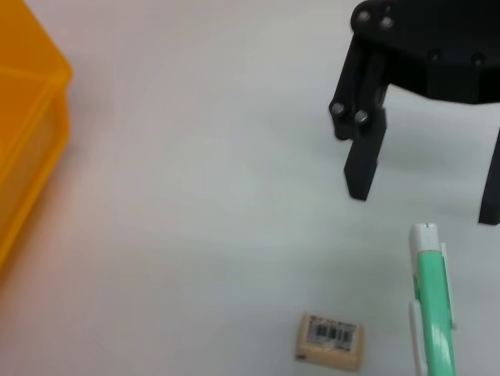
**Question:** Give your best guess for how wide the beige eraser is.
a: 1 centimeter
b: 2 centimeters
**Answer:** b: 2 centimeters

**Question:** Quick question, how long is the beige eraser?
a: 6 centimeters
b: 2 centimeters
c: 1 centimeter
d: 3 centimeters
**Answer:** d: 3 centimeters

